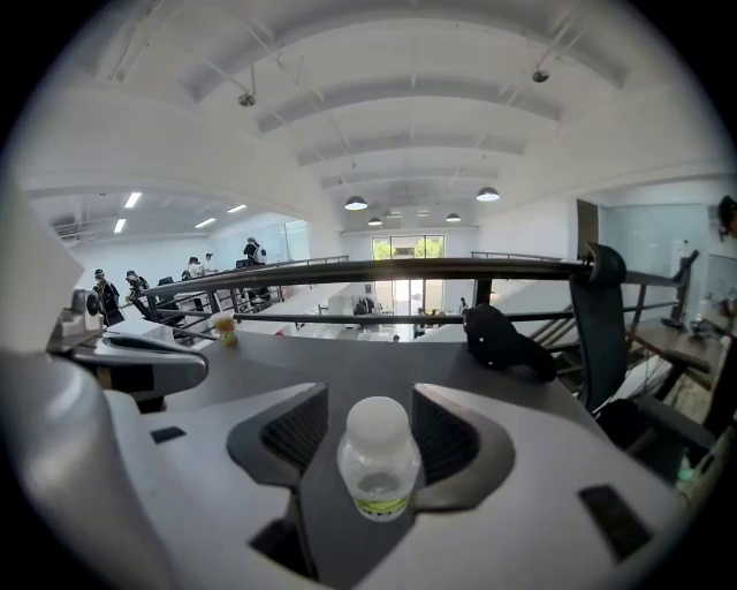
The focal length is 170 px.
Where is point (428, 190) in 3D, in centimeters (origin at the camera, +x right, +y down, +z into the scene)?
(205.3, -385.1, 539.9)

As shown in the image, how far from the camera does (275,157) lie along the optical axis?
290.0 centimetres

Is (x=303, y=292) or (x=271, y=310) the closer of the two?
(x=271, y=310)

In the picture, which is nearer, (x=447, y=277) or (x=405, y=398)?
(x=405, y=398)

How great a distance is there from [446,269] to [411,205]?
6.304 meters

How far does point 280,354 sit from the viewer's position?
21.17 inches

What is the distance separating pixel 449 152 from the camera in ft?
11.024

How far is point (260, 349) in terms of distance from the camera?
56.2cm

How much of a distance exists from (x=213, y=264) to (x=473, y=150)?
8972mm

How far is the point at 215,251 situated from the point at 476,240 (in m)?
9.820

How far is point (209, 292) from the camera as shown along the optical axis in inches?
32.86

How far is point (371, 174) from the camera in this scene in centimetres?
467.9

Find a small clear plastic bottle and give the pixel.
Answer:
(378, 462)

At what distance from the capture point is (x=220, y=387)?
35.7 cm

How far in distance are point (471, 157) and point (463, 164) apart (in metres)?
0.369

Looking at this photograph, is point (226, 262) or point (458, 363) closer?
point (458, 363)

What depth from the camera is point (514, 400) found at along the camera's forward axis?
0.280 m

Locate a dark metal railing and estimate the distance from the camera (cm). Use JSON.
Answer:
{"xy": [380, 274], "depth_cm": 63.8}

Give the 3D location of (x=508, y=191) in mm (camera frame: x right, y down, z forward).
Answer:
(3880, -3045, 3686)
